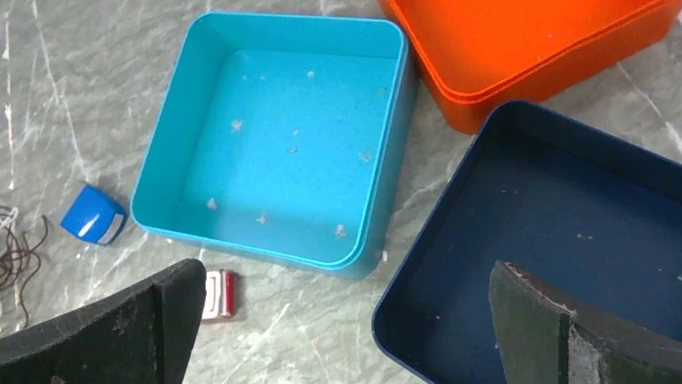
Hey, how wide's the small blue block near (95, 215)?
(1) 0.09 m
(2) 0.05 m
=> (2) 0.05 m
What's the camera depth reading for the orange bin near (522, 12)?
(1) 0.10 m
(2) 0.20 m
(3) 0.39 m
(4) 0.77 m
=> (3) 0.39 m
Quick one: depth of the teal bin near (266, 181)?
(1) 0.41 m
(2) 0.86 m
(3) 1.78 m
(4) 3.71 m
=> (1) 0.41 m
